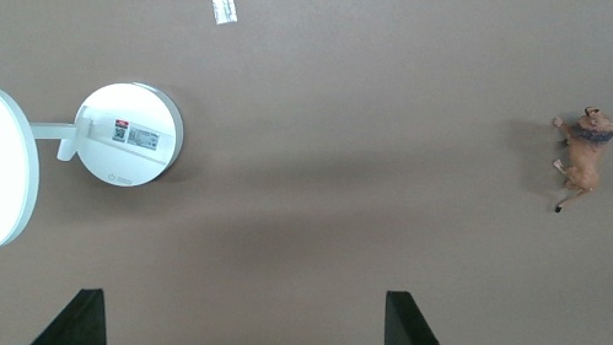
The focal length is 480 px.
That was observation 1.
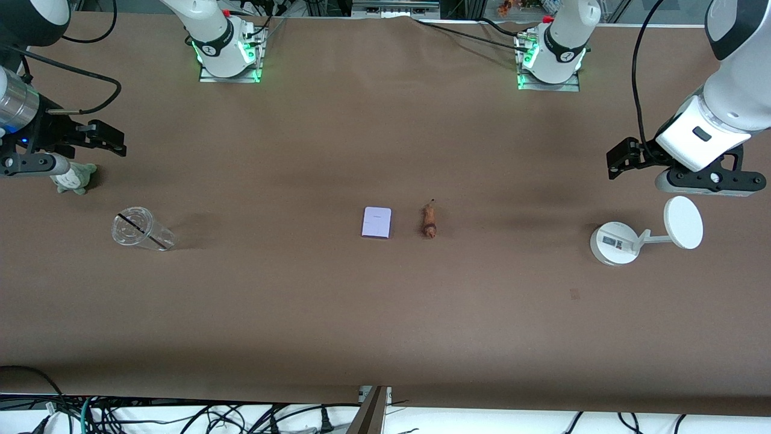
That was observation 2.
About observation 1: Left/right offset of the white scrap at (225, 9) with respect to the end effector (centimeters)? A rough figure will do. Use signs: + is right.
-5

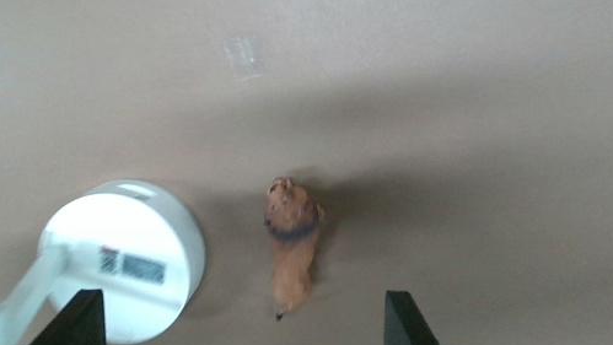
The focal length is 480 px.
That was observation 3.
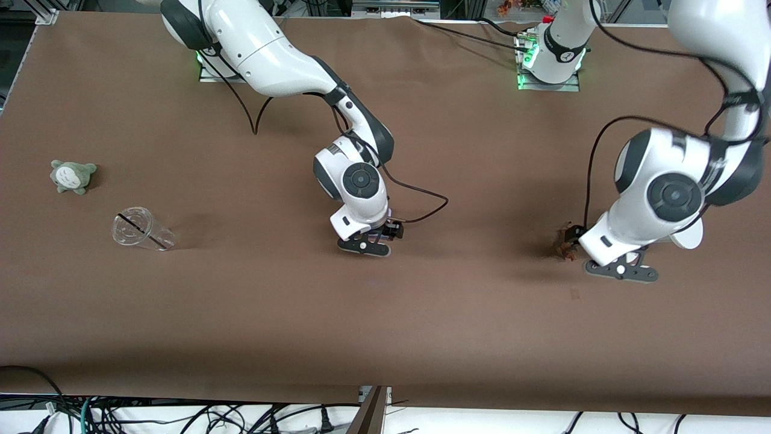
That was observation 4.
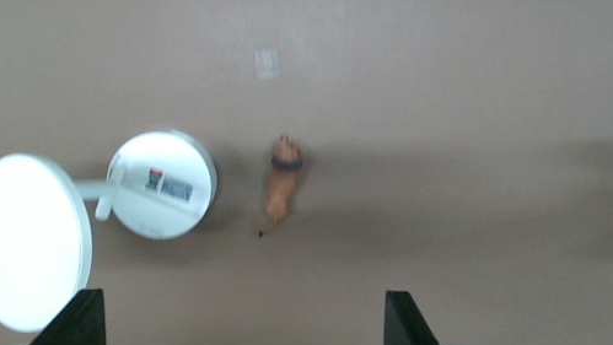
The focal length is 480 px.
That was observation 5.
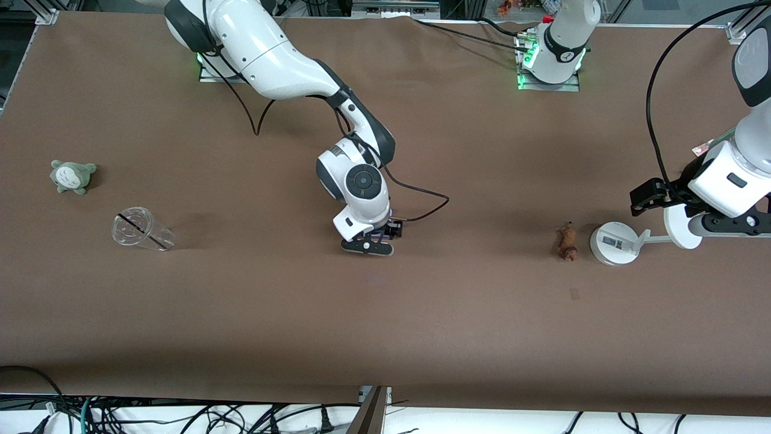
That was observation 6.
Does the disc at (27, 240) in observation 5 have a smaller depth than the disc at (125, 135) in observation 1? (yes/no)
yes

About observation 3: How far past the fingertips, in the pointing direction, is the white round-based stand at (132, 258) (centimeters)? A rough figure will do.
18

